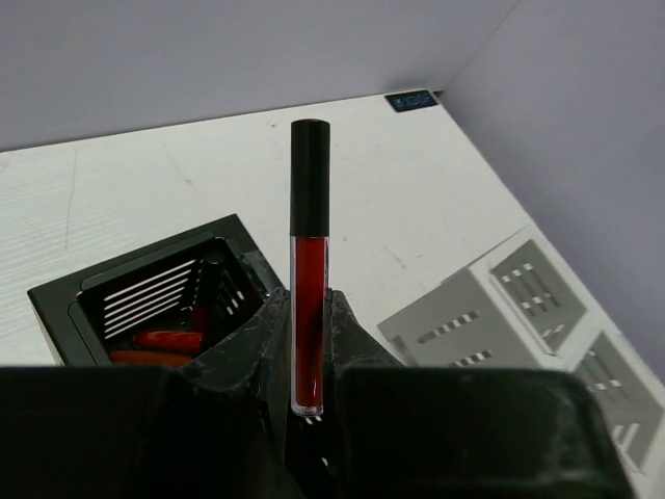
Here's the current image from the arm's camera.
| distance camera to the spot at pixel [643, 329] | 0.594 m |
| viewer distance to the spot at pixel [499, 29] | 0.608 m |
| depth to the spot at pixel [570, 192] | 0.607 m |
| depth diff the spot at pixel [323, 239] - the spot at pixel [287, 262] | -0.257 m |
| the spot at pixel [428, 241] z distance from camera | 0.486 m |
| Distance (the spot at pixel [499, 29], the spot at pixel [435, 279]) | 0.417 m |
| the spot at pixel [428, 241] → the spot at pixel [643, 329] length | 0.384 m |
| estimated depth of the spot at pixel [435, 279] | 0.462 m |
